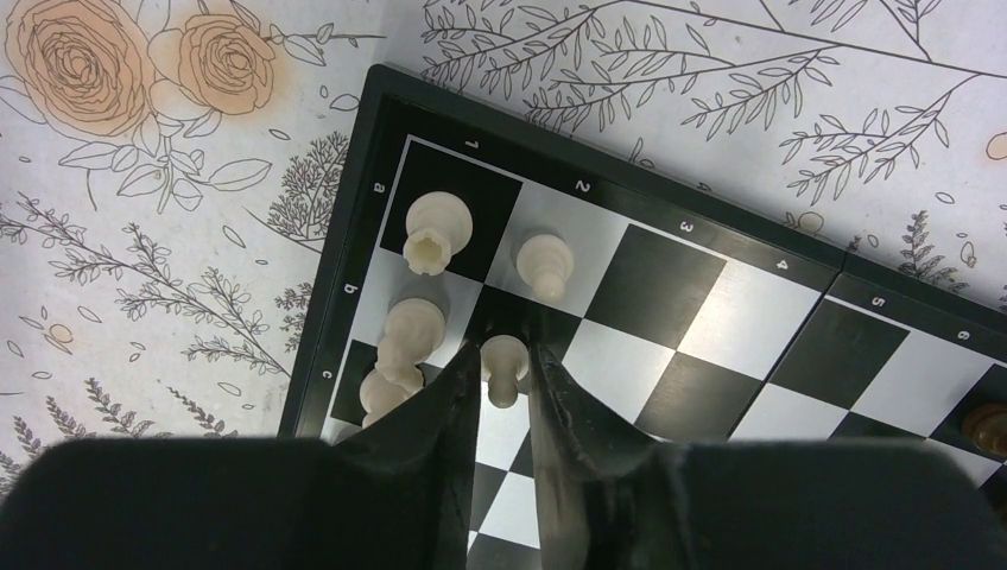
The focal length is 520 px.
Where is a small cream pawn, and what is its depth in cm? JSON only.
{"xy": [543, 255], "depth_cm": 14.2}
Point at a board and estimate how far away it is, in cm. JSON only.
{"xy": [715, 327], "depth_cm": 15.5}
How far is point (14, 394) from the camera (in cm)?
18.7
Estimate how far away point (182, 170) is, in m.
0.154
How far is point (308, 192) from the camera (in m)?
0.156
